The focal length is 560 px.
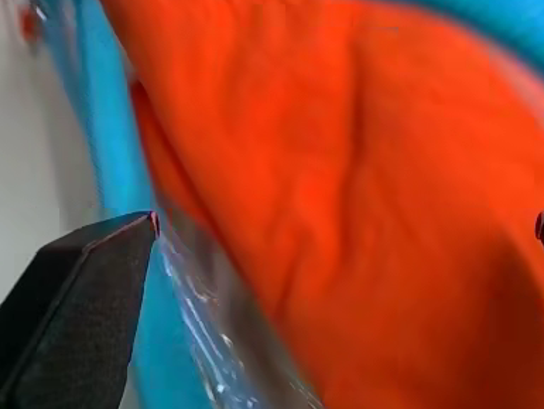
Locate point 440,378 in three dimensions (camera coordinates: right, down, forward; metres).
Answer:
(0.029, 0.030, 0.094)

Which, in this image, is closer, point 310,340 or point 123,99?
point 310,340

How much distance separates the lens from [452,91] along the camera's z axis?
113 millimetres

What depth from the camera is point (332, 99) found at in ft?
0.394

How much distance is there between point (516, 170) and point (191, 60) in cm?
7.3

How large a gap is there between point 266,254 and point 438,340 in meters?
0.035

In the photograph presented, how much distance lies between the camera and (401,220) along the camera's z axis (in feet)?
0.344

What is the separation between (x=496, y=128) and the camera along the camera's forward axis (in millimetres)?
110

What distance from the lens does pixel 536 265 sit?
98 millimetres

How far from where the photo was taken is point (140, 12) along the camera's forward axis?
130mm

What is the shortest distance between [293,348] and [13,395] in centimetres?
5.2

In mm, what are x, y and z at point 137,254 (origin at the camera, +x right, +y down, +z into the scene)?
(-22, 8, 94)

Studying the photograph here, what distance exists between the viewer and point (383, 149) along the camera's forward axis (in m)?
0.112

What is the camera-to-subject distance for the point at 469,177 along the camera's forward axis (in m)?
0.105

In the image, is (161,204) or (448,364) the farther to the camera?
(161,204)

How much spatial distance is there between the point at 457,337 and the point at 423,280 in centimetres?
1.1

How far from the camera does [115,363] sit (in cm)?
8.4

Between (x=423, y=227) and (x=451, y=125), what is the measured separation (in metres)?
0.023

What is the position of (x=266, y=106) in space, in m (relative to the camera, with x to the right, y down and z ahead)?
(-0.001, -0.021, 0.121)

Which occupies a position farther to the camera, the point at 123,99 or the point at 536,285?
the point at 123,99
